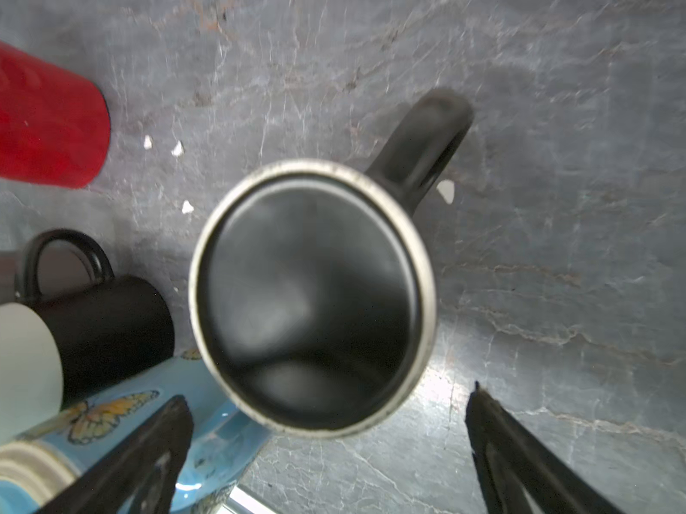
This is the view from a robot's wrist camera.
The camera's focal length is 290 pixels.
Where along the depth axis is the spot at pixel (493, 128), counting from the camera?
15.8 centimetres from the camera.
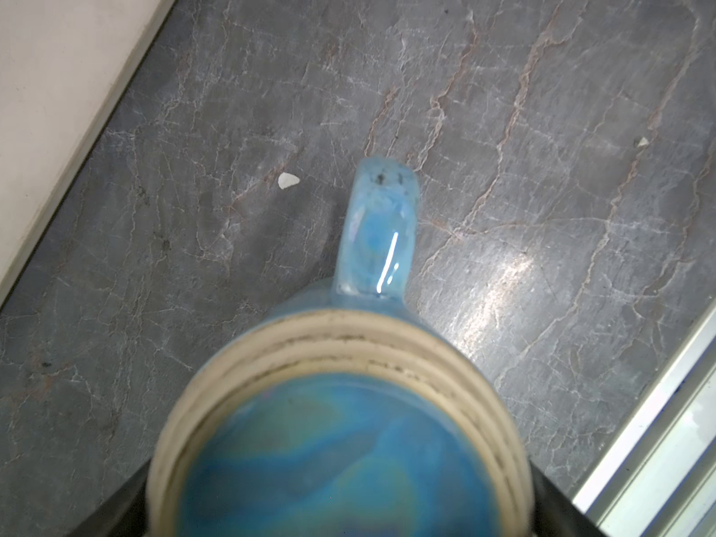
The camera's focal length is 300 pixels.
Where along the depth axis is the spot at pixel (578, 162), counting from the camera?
17.1 centimetres from the camera.
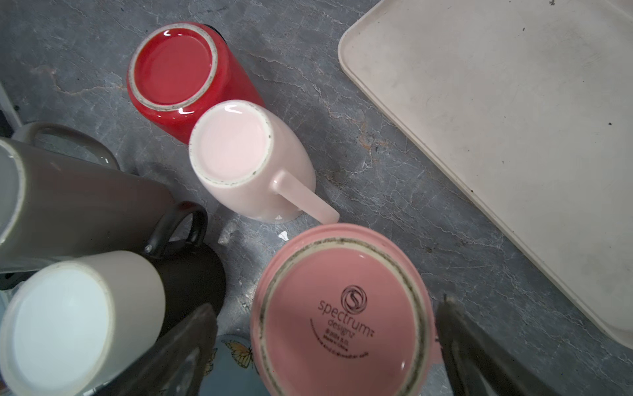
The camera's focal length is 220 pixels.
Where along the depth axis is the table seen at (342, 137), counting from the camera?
23.9 centimetres from the camera.
